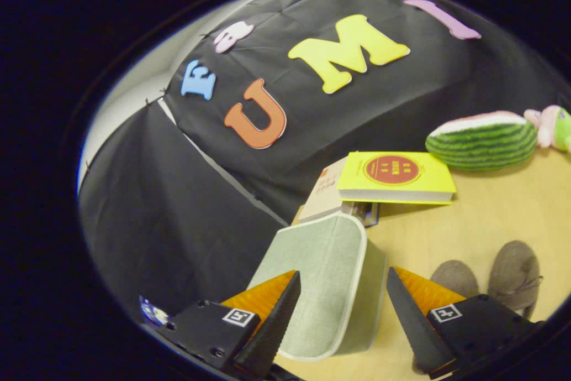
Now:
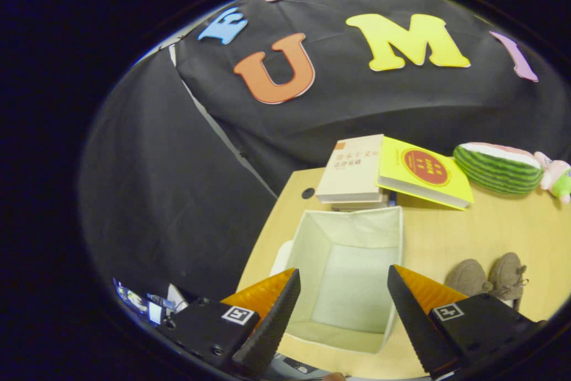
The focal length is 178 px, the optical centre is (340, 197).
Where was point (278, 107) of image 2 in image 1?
[269, 150]
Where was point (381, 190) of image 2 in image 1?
[347, 203]
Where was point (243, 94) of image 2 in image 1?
[239, 144]
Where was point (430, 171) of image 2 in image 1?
[395, 172]
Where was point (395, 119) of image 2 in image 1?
[367, 133]
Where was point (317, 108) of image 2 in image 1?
[299, 143]
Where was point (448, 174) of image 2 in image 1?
[420, 169]
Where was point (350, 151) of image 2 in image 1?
[330, 175]
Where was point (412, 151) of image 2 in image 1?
[379, 157]
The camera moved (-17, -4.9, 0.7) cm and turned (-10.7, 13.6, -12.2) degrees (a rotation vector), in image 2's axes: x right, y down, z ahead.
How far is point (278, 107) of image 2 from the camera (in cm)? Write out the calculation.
Match in image 1: (269, 150)
Lens distortion: too large to triangulate
Estimated depth ≈ 59.5 cm
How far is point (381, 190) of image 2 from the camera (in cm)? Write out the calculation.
Match in image 1: (347, 203)
Lens distortion: small
With the camera's turn undone = (347, 203) rotated by (10.7, -13.6, 12.2) degrees = (306, 166)
Shift in x = 306 - 381 = -75 px
Pixels from centre = 306 - 340 = -34 px
Depth = (focal length * move right - pixels from centre * move ahead) / shift = (178 * (-17) - (-34) * 0.7) / (-75) = (-3026 - (-23.8)) / (-75) = -3002.2 / (-75) = 40.0 cm
